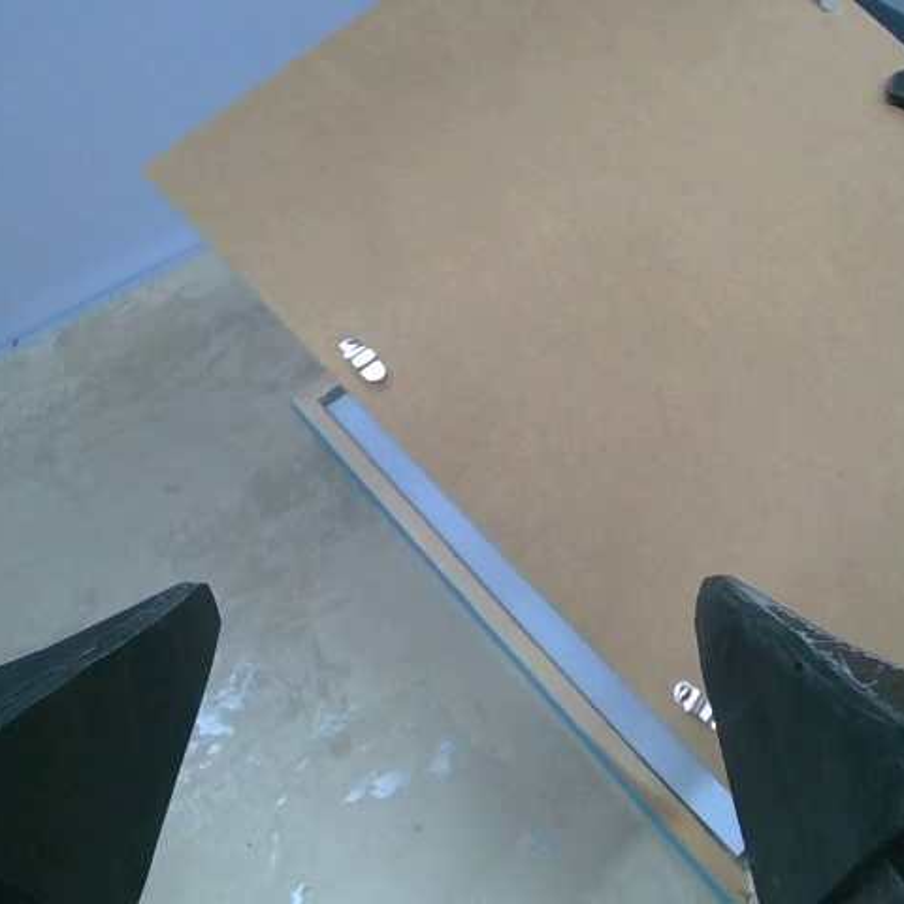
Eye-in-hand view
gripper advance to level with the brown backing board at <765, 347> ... 17 centimetres
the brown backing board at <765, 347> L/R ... Right
